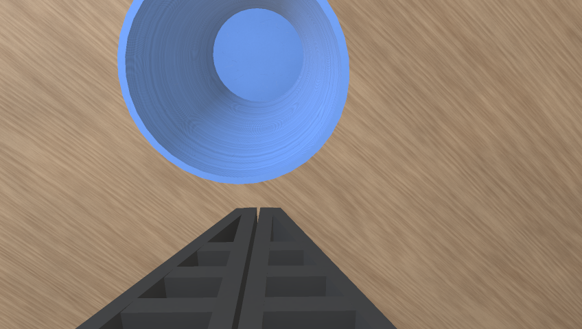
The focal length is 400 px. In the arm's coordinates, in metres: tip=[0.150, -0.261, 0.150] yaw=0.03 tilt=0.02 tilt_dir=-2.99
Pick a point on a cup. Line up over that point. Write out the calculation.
Cup: at (234, 83)
Spot straight below the gripper: (281, 113)
Error right in the image ≈ -0.032 m
Error up in the image ≈ 0.012 m
Image right, in the arm's axes = (cos(yaw), sin(yaw)) = (cos(0.03), sin(0.03)) = (1.000, 0.030)
Image up, in the arm's axes = (-sin(yaw), cos(yaw)) = (-0.030, 1.000)
Move = error right * image right + error up * image up = -0.032 * (1.000, 0.030) + 0.012 * (-0.030, 1.000) = (-0.032, 0.011) m
New position = tip + move = (0.150, -0.261) + (-0.032, 0.011) = (0.118, -0.250) m
Length of the move = sqrt((-0.032)^2 + 0.011^2) = 0.034 m
Lined up before the move (within 0.02 m)? 0.034 >= 0.02, so no
